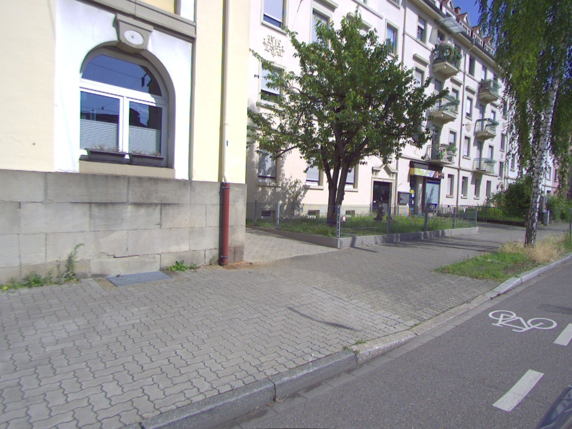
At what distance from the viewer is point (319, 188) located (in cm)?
1749

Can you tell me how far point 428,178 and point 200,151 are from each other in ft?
69.2

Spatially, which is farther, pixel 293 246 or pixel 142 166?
pixel 293 246

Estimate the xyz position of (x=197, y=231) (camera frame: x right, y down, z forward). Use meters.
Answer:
(-1.61, 0.29, 6.54)

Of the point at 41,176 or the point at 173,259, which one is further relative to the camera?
the point at 173,259

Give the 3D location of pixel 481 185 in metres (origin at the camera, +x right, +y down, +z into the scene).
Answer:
(17.65, -2.51, 31.61)

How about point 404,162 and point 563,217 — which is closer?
point 404,162

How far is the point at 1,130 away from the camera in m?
4.69

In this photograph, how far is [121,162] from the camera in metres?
5.80

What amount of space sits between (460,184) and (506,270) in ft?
75.0

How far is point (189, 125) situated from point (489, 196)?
33.3 m

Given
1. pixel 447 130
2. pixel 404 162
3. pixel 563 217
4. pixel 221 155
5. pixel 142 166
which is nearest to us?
pixel 142 166

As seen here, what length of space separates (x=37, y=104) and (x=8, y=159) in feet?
2.65

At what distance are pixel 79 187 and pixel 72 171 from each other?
0.86 feet

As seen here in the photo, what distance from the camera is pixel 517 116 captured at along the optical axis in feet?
35.9

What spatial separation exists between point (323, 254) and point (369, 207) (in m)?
12.4

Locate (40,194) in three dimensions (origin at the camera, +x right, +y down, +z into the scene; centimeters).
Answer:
(-335, -26, 494)

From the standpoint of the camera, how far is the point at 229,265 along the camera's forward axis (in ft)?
22.5

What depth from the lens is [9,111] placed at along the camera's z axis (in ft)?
15.5

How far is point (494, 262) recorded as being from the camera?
823 centimetres

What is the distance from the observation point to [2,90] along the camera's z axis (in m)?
4.67

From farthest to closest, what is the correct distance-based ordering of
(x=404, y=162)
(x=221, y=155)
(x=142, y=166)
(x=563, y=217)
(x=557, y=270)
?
1. (x=563, y=217)
2. (x=404, y=162)
3. (x=557, y=270)
4. (x=221, y=155)
5. (x=142, y=166)

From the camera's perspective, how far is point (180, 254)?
6.36 metres
